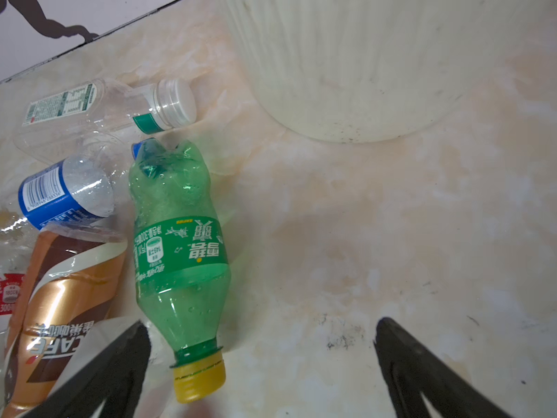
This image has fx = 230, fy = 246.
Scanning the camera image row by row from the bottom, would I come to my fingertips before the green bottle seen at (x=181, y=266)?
Yes
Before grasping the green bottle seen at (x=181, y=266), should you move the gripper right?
No
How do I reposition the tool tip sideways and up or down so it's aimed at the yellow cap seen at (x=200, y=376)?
1.4 inches left; 2.4 inches down
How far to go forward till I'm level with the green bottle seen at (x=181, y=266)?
2.0 inches
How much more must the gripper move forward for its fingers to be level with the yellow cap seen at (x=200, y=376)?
0.7 inches
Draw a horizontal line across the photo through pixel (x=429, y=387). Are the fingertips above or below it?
Above
